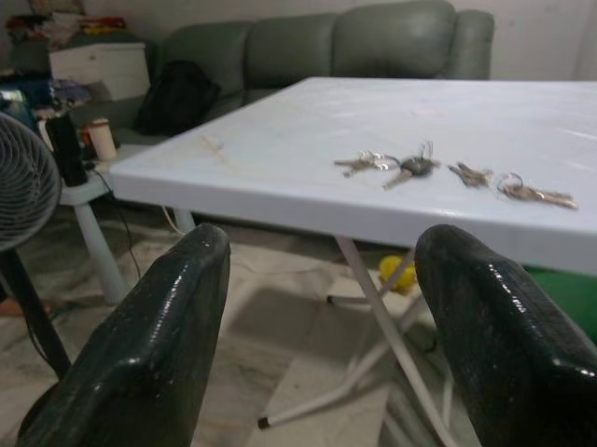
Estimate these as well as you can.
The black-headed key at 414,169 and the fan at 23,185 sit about 687 millimetres from each other.
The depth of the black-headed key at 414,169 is 422 millimetres.
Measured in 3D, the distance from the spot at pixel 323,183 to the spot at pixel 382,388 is 749 millimetres.
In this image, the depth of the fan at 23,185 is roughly 689 millimetres.
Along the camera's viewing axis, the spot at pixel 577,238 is 311 millimetres out.
